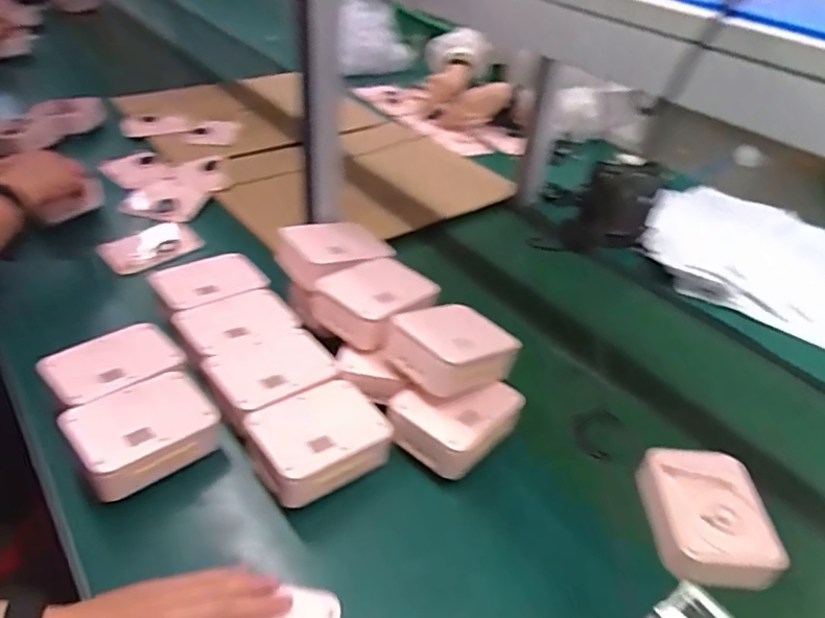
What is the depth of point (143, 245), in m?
0.939
